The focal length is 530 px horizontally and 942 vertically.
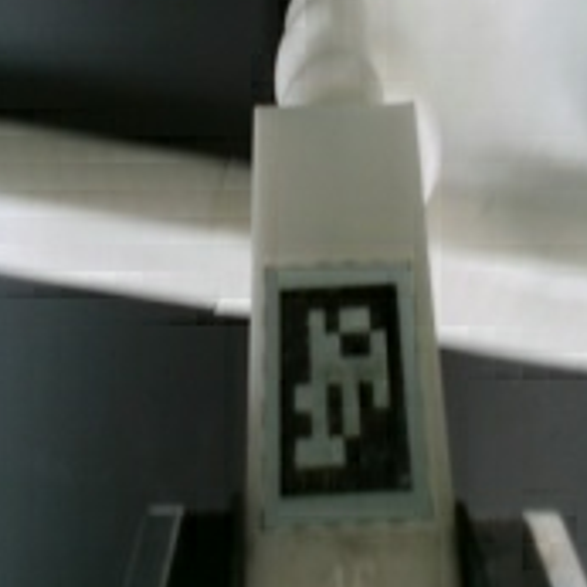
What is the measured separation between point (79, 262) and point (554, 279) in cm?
19.6

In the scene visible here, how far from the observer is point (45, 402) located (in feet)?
0.947

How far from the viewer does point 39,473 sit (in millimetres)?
312

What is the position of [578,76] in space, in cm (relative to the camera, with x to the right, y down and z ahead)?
(10.9, -4.7, 20.2)

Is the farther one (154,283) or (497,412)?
(497,412)

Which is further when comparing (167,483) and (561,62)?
(167,483)

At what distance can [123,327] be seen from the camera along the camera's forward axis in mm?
265

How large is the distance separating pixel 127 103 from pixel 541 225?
0.572 ft

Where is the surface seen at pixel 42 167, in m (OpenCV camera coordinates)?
(-0.101, -0.028, 0.218)

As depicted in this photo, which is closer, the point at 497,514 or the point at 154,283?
the point at 154,283

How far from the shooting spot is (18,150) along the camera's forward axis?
0.724 ft

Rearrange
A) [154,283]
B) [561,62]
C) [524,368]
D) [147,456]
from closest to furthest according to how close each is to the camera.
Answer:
[561,62], [154,283], [524,368], [147,456]

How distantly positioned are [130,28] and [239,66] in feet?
0.138

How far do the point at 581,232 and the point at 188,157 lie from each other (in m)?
0.167

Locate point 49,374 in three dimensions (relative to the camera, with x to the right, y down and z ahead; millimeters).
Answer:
(-125, 23, 281)

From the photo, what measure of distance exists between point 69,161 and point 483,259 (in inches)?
6.71

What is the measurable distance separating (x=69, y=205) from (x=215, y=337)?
0.254 feet

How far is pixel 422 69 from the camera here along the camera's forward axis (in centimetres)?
20.5

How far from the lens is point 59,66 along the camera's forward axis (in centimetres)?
21.5

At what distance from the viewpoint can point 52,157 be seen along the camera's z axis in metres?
0.221

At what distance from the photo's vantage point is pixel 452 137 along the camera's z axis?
0.706 feet

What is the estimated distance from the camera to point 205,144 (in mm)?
224

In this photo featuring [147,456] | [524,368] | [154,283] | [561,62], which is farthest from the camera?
[147,456]
